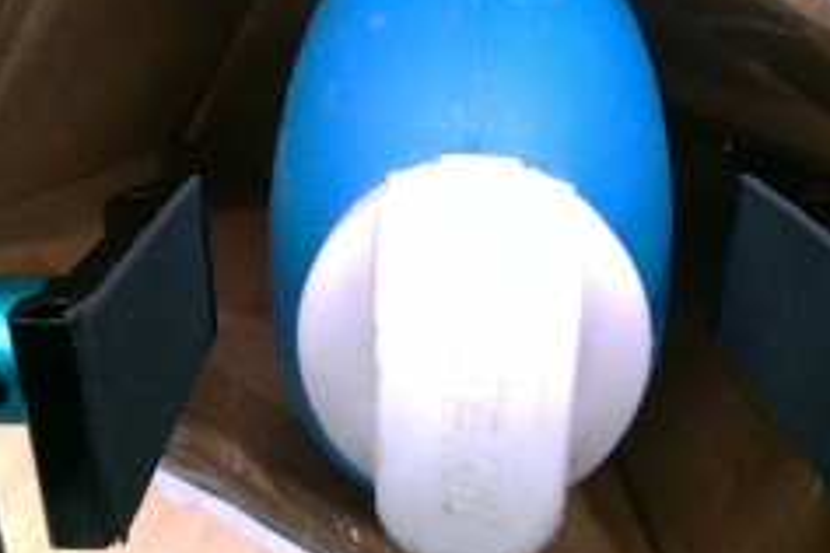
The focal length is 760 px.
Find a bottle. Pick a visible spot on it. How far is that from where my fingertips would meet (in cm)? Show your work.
Where the fingertips would meet: at (464, 257), depth ≈ 11.4 cm
Bottle: at (474, 180), depth ≈ 6.0 cm
Ahead = object depth - fingertip depth = 6.0 - 11.4 = -5.4 cm
Right of the fingertips ≈ -0.4 cm
Down from the fingertips ≈ -1.0 cm
Total distance = sqrt(ahead^2 + right^2 + down^2) = sqrt((-5.4)^2 + (-0.4)^2 + (-1.0)^2) = 5.5 cm
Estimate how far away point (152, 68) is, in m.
0.184
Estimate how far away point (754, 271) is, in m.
0.095
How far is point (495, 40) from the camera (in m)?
0.090
